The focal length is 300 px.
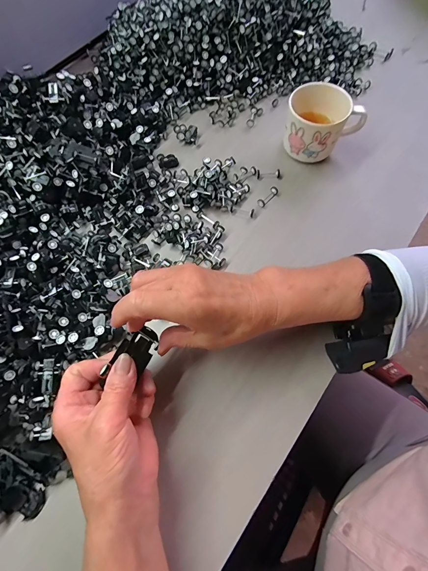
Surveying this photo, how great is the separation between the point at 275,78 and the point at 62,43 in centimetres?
102.9

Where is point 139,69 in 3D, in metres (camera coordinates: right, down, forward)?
(-0.106, -0.308, 0.430)

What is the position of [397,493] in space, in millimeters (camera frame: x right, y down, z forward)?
(173, 196, 284)

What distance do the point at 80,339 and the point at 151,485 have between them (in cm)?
15.0

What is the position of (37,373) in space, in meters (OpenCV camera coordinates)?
(-0.174, 0.086, 0.296)

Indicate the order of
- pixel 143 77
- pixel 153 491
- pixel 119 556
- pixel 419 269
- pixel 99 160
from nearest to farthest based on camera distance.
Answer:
pixel 119 556
pixel 153 491
pixel 419 269
pixel 99 160
pixel 143 77

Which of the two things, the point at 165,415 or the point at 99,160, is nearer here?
the point at 165,415

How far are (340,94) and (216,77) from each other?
0.633 feet

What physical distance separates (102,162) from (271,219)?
0.22m

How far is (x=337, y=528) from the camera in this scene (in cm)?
30.6

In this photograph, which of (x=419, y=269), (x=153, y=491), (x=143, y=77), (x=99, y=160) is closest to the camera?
(x=153, y=491)

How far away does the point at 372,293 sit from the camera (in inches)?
10.08

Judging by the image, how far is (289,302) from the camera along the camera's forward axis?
25.4 centimetres

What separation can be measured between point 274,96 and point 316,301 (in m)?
0.36

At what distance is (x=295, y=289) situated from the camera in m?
0.26

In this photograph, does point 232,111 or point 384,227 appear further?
point 232,111

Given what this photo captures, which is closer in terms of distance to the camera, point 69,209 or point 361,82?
point 69,209

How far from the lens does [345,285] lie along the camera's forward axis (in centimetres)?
25.8

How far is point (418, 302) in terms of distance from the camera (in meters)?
0.27

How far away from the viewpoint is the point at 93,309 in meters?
0.32

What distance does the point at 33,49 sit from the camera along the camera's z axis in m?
1.07

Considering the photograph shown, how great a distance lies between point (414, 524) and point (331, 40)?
588 mm

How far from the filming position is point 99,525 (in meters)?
0.20
